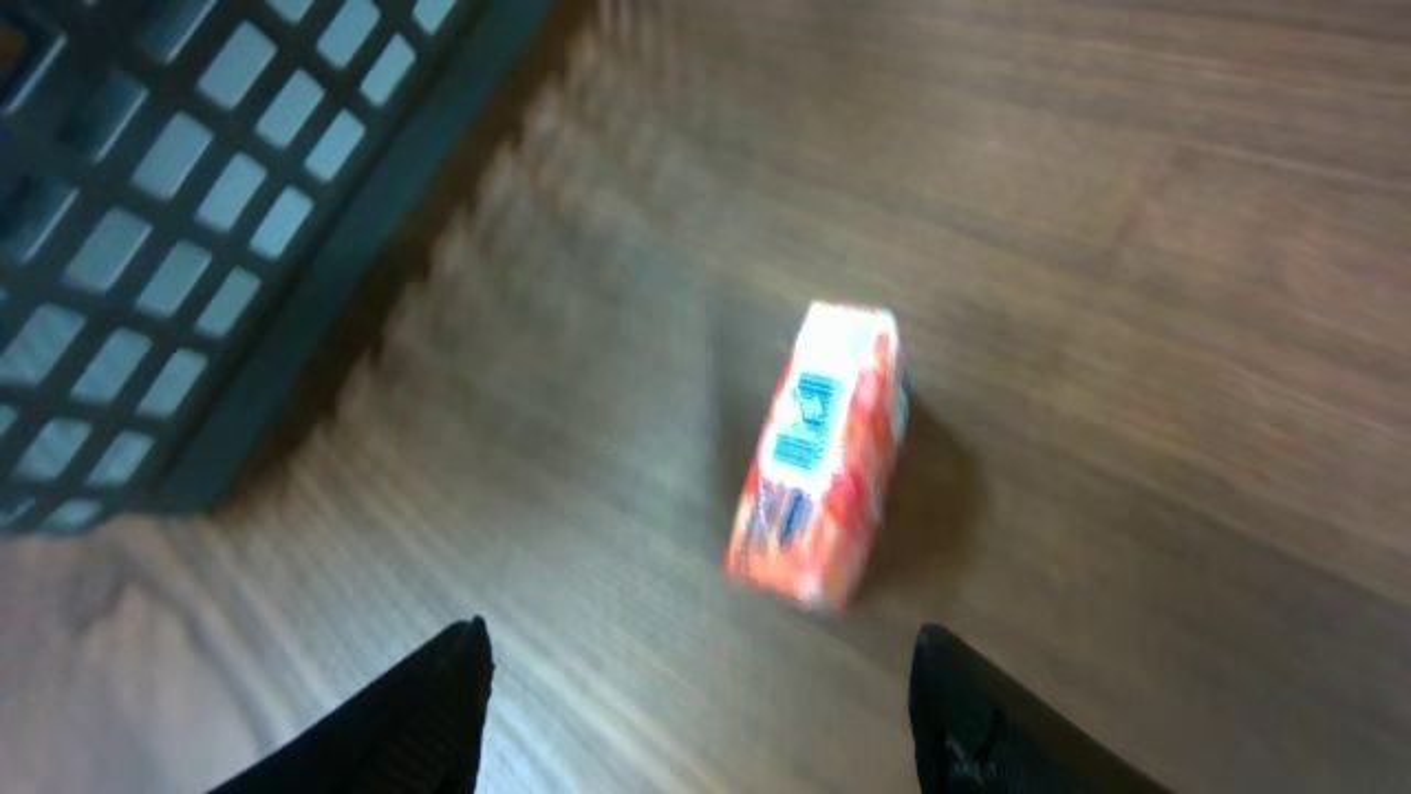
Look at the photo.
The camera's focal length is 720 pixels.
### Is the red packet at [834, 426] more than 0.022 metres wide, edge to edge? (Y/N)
Y

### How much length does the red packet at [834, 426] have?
Lengthwise, the red packet at [834, 426] comes in at around 0.073 metres.

